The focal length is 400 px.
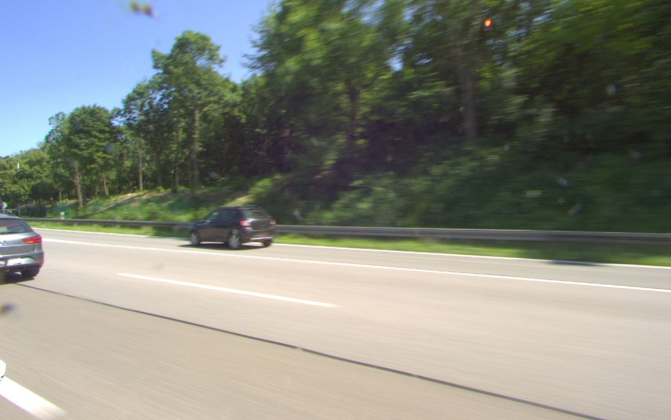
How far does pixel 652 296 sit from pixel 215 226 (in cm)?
1359

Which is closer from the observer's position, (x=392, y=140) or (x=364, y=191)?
(x=364, y=191)

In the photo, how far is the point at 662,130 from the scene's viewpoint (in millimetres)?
15829

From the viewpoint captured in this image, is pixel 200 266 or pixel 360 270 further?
pixel 200 266

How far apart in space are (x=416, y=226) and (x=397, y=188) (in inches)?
152

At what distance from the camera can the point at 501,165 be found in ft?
60.5

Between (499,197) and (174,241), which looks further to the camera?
(174,241)

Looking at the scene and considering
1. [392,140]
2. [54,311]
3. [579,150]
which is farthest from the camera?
[392,140]

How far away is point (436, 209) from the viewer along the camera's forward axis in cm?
1796

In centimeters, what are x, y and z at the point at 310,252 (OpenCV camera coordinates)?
(-90, 148, 1480)

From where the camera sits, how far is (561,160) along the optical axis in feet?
58.1

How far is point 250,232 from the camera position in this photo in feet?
47.0

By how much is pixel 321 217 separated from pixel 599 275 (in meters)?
14.0

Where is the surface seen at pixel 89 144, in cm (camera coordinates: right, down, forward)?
(-2958, -756, 4976)

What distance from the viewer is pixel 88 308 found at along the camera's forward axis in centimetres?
662

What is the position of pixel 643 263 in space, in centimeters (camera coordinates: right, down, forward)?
(807, 136, 1002)

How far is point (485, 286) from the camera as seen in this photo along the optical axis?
7735 mm

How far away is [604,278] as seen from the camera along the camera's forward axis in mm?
8517

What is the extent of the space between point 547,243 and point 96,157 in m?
51.7

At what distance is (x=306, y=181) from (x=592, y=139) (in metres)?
16.4

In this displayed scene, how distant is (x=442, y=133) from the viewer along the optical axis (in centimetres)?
2421

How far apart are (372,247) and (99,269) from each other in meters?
8.68

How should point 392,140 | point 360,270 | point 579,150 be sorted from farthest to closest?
point 392,140 → point 579,150 → point 360,270
